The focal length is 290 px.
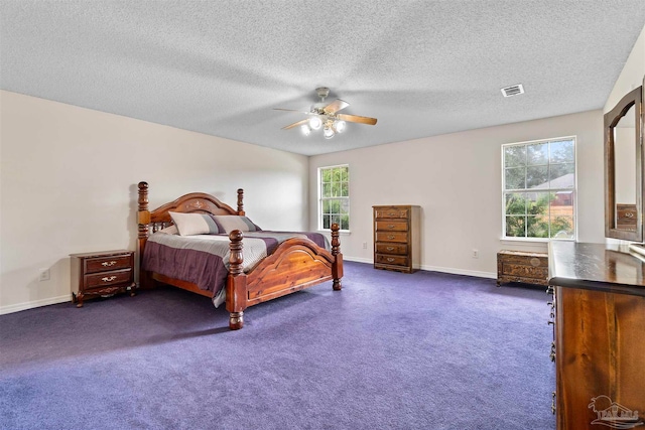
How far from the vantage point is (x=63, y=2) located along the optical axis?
1787mm

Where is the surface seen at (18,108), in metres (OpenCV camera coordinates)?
(-3.35, -1.18, 3.19)

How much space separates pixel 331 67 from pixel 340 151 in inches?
146

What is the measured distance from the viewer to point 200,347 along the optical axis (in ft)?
7.51

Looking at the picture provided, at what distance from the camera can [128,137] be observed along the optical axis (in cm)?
402

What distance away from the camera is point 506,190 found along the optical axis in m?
4.38

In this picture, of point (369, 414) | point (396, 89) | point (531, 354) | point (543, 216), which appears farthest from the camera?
point (543, 216)

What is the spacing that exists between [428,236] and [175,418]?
14.9 ft

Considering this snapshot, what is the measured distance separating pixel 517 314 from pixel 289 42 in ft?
10.9

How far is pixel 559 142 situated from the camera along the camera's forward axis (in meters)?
4.01

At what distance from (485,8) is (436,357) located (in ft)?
7.77

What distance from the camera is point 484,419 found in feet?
4.85

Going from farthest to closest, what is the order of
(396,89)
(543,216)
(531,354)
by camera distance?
(543,216) → (396,89) → (531,354)

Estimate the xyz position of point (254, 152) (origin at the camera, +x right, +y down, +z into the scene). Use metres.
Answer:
(-1.33, -1.22, 5.64)

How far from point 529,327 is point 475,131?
3126 millimetres

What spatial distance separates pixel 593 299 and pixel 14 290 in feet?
15.8

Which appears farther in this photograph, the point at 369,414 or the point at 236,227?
the point at 236,227

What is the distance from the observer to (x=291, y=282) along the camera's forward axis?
3332mm

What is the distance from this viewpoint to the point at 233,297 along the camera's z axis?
2.68 metres

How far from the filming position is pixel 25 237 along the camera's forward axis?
10.6ft

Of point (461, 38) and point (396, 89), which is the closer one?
point (461, 38)

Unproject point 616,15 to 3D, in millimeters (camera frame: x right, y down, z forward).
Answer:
(1929, -1310, 1899)

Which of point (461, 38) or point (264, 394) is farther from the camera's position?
point (461, 38)
